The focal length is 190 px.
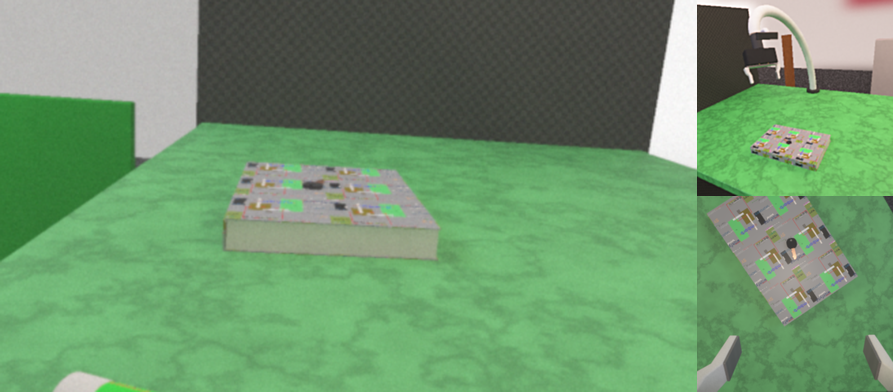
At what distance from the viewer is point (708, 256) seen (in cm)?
36.7

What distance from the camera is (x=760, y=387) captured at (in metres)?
0.377

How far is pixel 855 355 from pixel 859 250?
211mm

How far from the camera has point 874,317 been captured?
1.224ft

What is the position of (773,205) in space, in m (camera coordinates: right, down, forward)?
(-0.038, -0.159, 0.339)

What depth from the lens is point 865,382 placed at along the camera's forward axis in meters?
0.378

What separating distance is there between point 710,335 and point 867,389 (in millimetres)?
333

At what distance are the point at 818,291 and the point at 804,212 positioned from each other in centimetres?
14.5

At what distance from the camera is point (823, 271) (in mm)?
344

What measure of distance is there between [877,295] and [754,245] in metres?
0.258

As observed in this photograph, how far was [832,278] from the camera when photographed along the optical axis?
34.4cm

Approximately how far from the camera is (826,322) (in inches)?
14.69

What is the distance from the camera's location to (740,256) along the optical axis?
0.342m

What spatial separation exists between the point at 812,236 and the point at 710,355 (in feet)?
0.985

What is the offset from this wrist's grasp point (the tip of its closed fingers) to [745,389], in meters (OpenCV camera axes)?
(-0.103, 0.151, 0.234)

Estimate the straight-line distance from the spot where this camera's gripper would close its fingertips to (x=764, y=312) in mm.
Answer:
238

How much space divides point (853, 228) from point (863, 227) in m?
0.021

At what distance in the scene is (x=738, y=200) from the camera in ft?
1.110

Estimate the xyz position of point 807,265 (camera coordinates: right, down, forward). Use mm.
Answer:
(22, -53, 343)

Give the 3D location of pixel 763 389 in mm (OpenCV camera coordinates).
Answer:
(-62, 190, 378)
